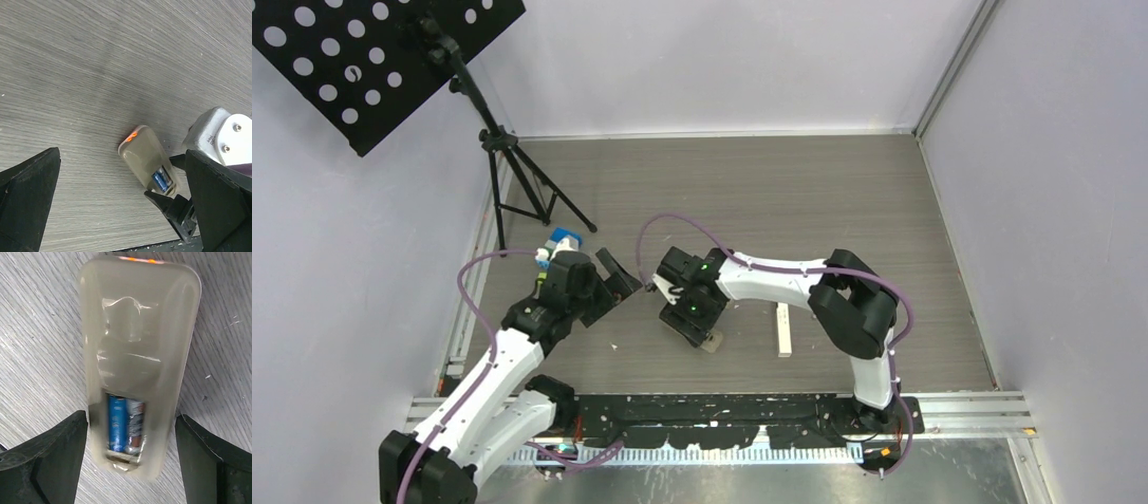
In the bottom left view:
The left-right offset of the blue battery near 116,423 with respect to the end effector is 0.7 centimetres to the left.
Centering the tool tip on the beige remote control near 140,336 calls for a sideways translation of 0.5 centimetres to the right.
